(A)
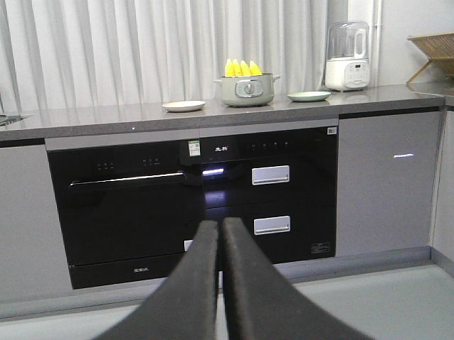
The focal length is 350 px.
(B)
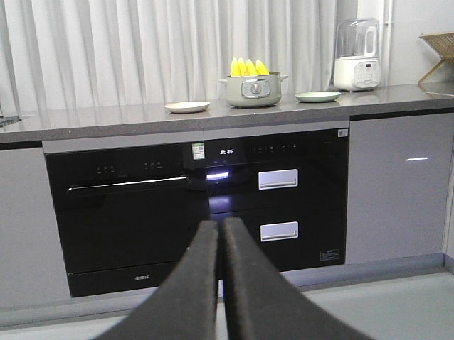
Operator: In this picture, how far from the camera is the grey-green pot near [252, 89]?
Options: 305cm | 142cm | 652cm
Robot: 142cm
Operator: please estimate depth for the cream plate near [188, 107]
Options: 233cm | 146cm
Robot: 146cm
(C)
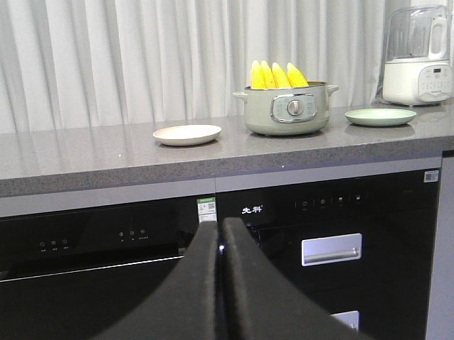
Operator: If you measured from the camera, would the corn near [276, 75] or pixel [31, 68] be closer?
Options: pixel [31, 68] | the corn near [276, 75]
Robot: the corn near [276, 75]
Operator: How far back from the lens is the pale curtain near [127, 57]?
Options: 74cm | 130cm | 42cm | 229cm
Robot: 130cm
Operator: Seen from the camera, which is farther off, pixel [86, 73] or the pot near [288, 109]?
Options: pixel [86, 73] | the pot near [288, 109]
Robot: pixel [86, 73]
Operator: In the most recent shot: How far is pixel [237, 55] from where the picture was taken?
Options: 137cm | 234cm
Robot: 137cm
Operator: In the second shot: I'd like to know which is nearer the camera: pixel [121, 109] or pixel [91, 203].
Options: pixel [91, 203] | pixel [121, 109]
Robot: pixel [91, 203]
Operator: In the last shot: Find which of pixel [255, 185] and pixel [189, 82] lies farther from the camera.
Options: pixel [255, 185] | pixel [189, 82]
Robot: pixel [189, 82]
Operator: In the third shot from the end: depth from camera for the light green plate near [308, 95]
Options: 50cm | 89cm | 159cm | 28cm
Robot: 159cm
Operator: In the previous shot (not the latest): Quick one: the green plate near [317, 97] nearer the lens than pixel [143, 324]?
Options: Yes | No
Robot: No
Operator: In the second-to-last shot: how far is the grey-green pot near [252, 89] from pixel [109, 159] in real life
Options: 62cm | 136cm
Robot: 62cm
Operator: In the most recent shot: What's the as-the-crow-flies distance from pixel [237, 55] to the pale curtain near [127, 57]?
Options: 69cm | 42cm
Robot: 42cm
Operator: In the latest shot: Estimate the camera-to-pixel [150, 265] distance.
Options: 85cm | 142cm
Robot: 85cm
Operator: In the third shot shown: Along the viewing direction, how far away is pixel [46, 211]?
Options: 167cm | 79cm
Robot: 79cm
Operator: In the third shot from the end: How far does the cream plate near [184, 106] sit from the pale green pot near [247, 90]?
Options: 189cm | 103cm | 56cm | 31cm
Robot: 31cm
